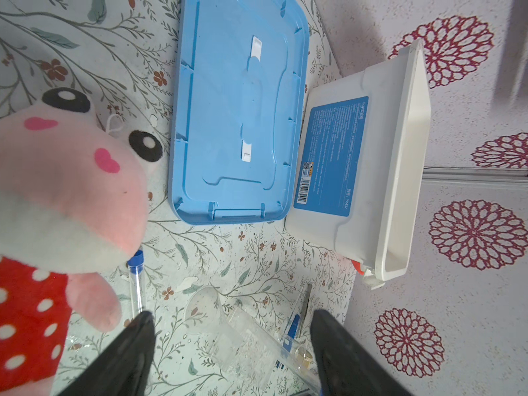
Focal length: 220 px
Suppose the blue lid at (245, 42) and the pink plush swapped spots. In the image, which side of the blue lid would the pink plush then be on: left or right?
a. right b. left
a

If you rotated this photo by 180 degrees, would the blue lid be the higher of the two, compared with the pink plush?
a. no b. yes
a

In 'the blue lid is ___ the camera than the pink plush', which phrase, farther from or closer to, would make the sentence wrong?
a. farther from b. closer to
b

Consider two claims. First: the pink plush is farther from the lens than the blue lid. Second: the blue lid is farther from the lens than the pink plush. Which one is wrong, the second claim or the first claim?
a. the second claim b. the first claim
b

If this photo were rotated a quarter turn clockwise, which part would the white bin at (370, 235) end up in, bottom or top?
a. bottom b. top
a

